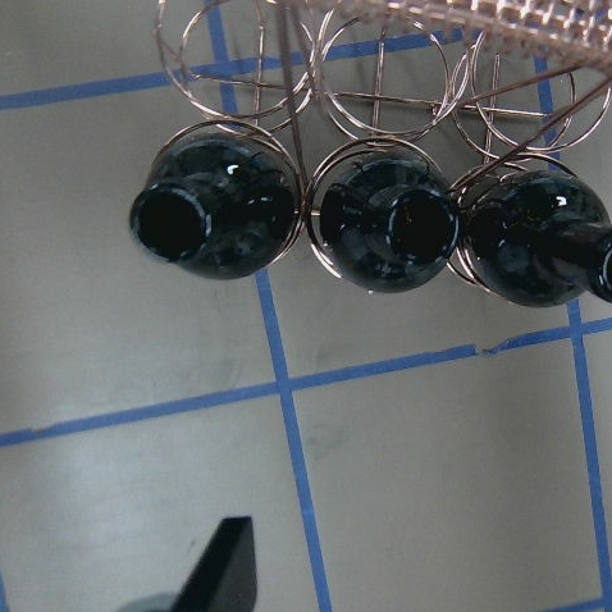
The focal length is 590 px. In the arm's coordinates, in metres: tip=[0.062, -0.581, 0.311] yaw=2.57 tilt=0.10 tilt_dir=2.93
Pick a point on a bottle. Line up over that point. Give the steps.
Bottle: at (542, 243)
Spot straight below the gripper: (368, 360)
Offset right in the picture ≈ 0.071 m
Offset up in the picture ≈ 0.080 m
Picture right, in the arm's axes = (cos(yaw), sin(yaw)) = (cos(2.57), sin(2.57)) = (-0.841, 0.541)
Picture up, in the arm's axes = (-sin(yaw), cos(yaw)) = (-0.541, -0.841)
Move = offset right × picture right + offset up × picture up = 0.071 × (-0.841, 0.541) + 0.080 × (-0.541, -0.841) = (-0.103, -0.029) m
New position = tip + move = (0.062, -0.581) + (-0.103, -0.029) = (-0.041, -0.610) m
Distance to move = √((-0.103)² + (-0.029)²) = 0.107 m
Lined up before moving (within 0.02 m)? 0.107 ≥ 0.02, so no
